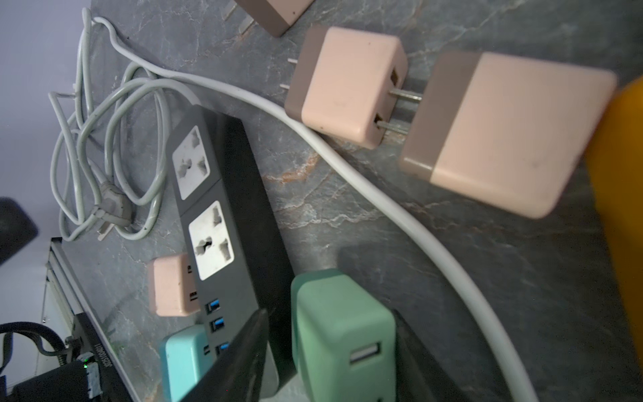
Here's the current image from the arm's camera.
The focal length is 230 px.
1. Estimate the distance between the fingertips and the green plug @ [344, 347]. Report lengths in m. Just the number.
0.028
